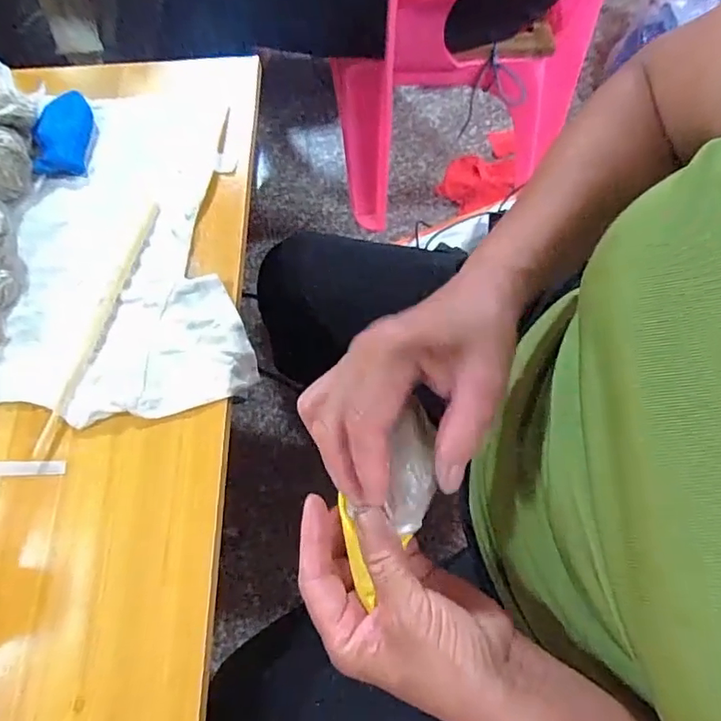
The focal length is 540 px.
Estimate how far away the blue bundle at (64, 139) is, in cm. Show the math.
Opposite edges: (64, 92), (64, 178)
Physical size ≈ 7.9 cm
Size in pixels = 178 - 92 = 86 px
Distance from the camera = focal length * physical size / size in pixels = 540 * 7.9 / 86 = 49.6 cm
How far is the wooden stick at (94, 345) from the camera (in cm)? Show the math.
Opposite edges: (152, 202), (37, 460)
Physical size ≈ 22.5 cm
Size in pixels = sqrt((152 - 37)^2 + (460 - 202)^2) = 282 px
Distance from the camera = focal length * physical size / size in pixels = 540 * 22.5 / 282 = 43.1 cm
